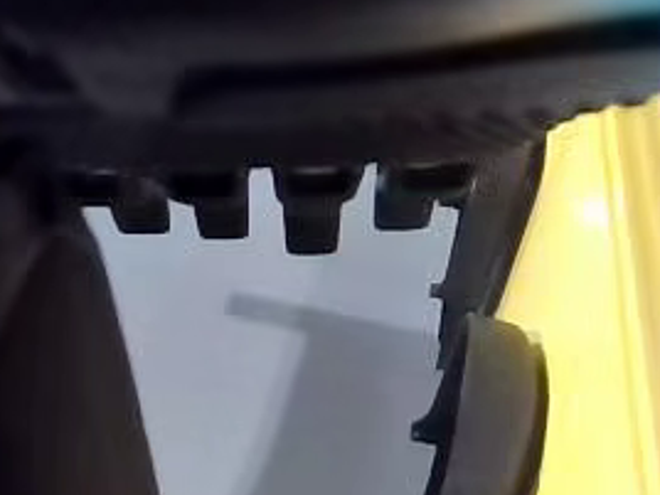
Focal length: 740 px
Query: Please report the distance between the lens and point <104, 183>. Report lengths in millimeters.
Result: Approximately 94mm.
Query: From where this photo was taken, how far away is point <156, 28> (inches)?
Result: Roughly 2.1in.
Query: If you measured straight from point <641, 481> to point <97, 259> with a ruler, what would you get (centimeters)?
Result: I get 24.4cm.
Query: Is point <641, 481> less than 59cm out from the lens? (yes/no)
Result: yes
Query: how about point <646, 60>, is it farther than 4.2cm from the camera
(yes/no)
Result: yes
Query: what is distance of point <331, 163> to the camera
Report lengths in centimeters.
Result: 7.2cm, roughly.
